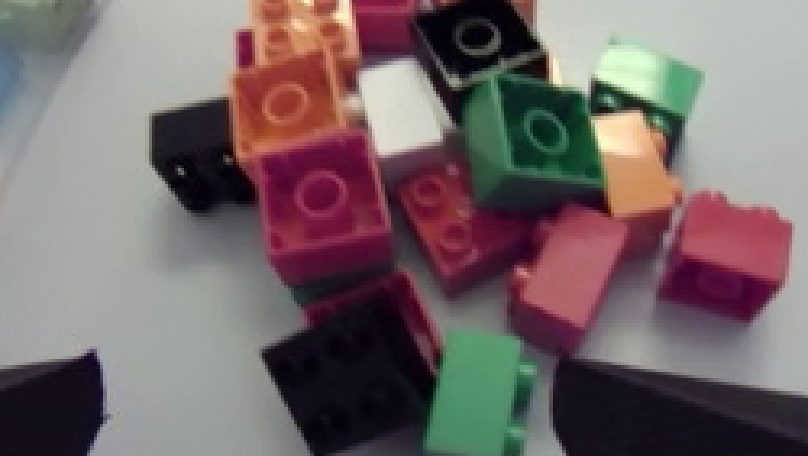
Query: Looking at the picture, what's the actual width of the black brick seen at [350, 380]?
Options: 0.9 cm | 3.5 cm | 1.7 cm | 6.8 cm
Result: 3.5 cm
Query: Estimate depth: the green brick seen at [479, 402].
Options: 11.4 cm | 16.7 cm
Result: 16.7 cm
